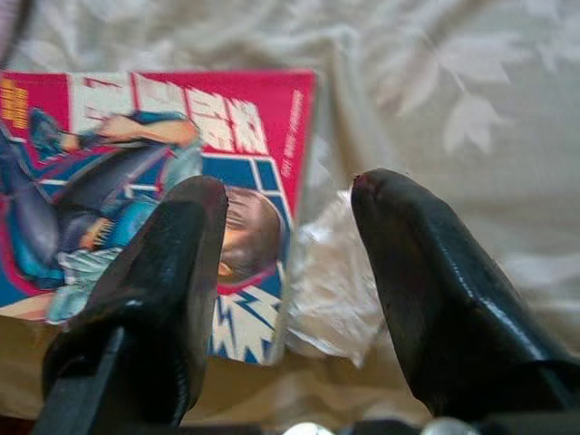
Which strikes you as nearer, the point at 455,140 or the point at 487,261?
the point at 487,261

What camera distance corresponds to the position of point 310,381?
0.172 m

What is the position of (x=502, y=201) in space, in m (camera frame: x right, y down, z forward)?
(0.098, -0.006, 0.166)

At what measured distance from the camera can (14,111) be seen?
222 mm

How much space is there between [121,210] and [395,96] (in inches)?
6.13

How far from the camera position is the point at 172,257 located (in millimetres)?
61

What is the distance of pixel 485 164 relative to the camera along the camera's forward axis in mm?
172

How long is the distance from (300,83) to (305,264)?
0.318 ft

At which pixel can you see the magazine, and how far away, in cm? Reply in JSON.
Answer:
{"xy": [137, 163], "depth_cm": 19.6}

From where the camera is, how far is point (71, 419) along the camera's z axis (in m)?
0.049

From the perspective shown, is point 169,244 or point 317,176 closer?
point 169,244

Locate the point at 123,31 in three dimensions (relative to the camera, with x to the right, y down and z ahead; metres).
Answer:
(-0.110, -0.123, 0.240)

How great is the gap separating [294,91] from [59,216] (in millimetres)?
142

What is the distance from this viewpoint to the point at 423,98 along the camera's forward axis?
0.617 ft

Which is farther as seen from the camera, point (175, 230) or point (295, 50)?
point (295, 50)

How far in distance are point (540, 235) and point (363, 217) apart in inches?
4.26

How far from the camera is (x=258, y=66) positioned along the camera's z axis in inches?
8.20

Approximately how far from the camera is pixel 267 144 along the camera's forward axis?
186 mm
